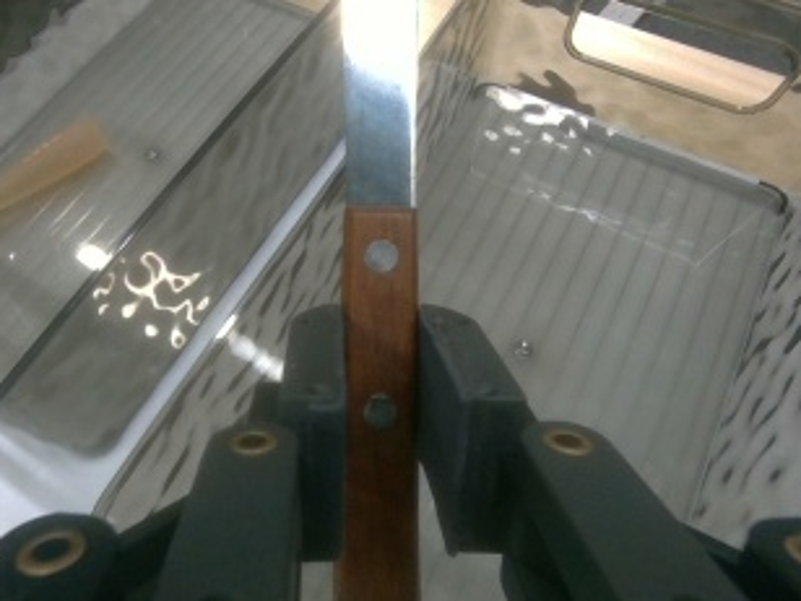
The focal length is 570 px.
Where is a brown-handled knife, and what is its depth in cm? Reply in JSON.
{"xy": [378, 565], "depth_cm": 8.5}
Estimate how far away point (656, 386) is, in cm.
21.6
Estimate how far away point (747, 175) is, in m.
0.25
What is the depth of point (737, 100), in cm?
22.9
